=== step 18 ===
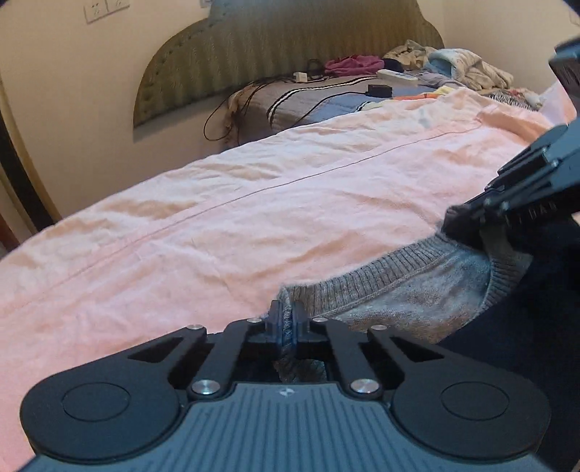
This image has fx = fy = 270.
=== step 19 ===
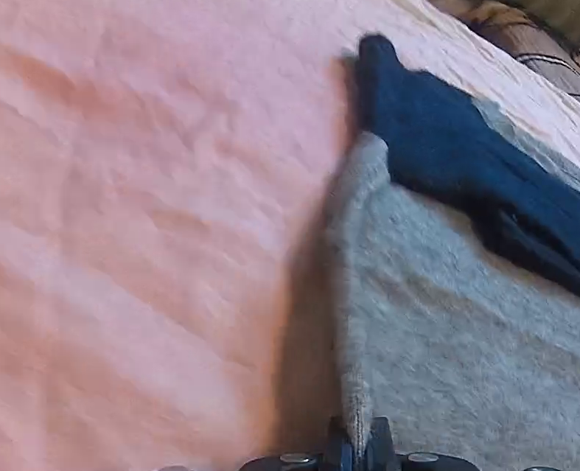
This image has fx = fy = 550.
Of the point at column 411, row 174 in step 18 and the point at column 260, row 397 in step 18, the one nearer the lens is the point at column 260, row 397 in step 18.
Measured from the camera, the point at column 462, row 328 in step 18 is 12.2cm away.
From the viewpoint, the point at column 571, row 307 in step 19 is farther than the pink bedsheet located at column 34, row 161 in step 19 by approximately 9.4cm.
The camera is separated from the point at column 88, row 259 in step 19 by 16.5cm.
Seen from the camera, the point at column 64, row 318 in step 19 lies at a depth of 14.8cm.
